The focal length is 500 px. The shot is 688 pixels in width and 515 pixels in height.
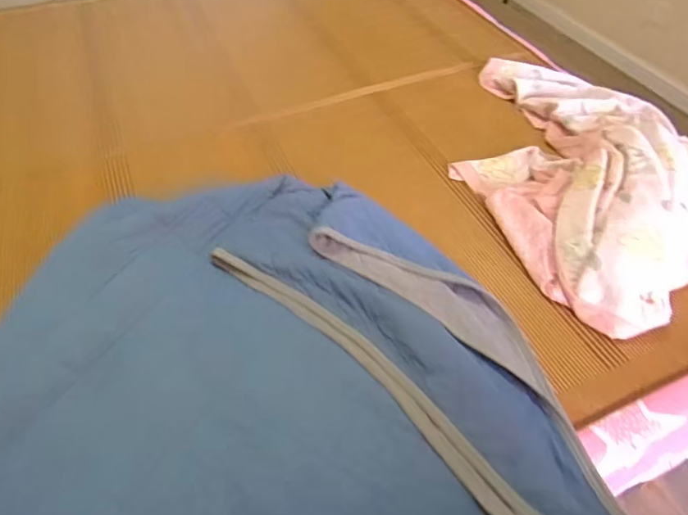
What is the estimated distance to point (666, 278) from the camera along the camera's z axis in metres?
0.86

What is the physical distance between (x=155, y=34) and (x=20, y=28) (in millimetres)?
403

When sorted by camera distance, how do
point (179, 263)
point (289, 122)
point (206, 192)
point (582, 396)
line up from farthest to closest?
1. point (289, 122)
2. point (206, 192)
3. point (179, 263)
4. point (582, 396)

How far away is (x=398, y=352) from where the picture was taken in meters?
0.78

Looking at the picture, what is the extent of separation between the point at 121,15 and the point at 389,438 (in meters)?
1.50

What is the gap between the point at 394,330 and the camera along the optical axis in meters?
0.80

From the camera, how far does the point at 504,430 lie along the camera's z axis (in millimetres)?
712

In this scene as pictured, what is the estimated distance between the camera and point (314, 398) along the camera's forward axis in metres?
0.73

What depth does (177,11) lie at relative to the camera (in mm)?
1537

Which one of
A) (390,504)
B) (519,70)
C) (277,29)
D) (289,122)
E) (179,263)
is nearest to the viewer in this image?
(390,504)

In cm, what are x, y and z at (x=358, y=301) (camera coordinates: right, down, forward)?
(2.3, 7.0, 83.0)

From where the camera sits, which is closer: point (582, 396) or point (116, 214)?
point (582, 396)

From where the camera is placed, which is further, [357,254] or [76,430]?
[357,254]

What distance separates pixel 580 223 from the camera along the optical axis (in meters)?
0.90

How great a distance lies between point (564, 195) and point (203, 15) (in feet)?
3.99

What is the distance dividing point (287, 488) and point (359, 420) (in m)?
0.13

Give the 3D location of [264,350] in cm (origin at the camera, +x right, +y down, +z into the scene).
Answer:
(-12.3, 14.1, 78.3)

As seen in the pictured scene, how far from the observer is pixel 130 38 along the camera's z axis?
1.41m

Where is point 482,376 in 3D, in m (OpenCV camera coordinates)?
(0.201, 0.171, 0.754)

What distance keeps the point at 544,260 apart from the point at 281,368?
0.49 metres

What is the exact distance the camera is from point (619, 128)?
1.04 m

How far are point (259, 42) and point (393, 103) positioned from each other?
0.48 metres
